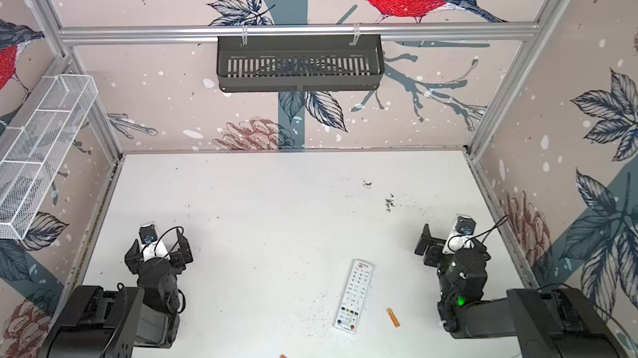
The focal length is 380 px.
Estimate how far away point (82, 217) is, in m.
1.140
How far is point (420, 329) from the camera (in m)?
0.878
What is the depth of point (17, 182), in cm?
76.1
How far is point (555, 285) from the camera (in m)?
0.906
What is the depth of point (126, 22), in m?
0.969
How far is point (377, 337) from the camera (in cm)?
86.6
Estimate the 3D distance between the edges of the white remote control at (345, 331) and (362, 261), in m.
0.177
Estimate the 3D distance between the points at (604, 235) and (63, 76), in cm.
126.8
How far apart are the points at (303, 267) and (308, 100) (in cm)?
51.2
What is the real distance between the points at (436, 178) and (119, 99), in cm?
100.9
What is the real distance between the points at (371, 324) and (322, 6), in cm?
78.4
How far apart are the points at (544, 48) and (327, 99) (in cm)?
57.3
